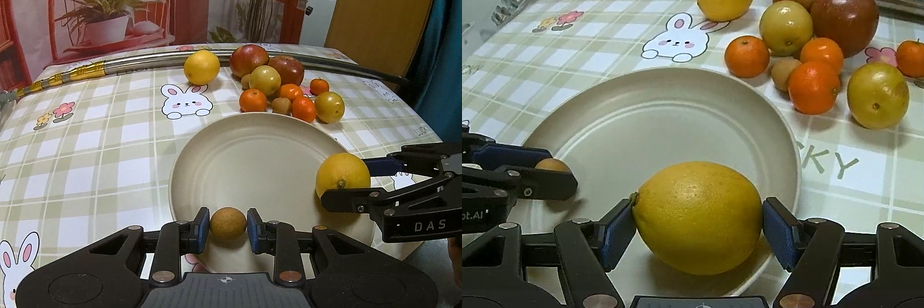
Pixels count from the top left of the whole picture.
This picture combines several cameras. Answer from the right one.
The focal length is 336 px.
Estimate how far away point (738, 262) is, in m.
0.131
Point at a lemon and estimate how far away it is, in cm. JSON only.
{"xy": [699, 217], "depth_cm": 12.2}
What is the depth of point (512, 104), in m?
0.318
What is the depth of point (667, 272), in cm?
16.9
